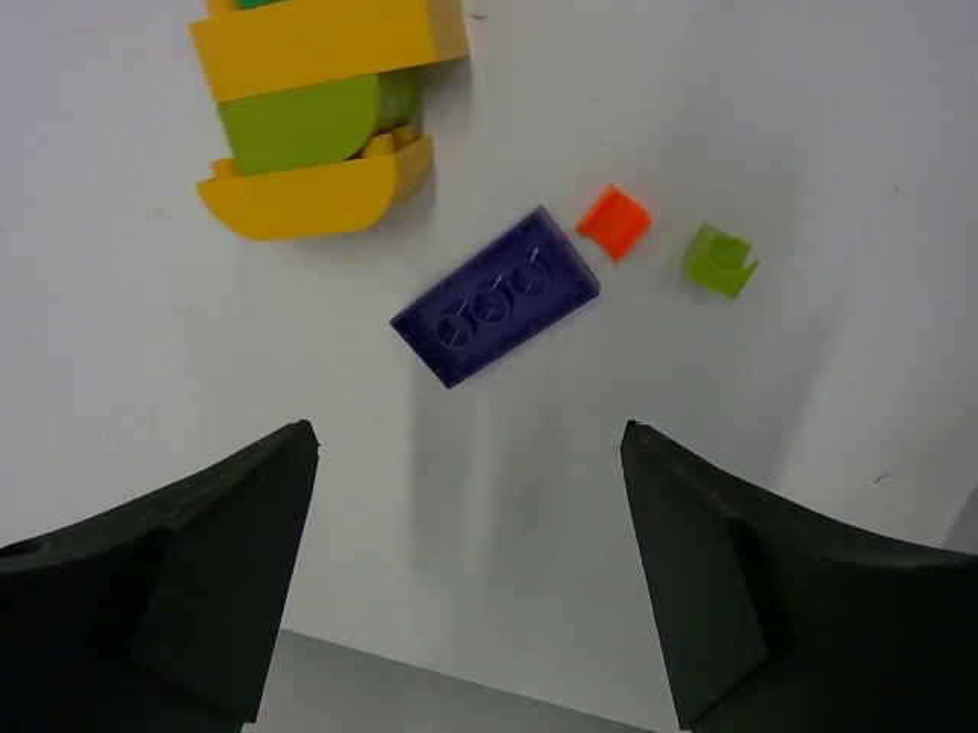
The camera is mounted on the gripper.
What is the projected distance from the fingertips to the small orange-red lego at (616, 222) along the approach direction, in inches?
2.5
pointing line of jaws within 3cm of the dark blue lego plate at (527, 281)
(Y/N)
Y.
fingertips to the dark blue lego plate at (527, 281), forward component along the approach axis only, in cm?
6.2
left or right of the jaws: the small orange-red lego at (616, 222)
right
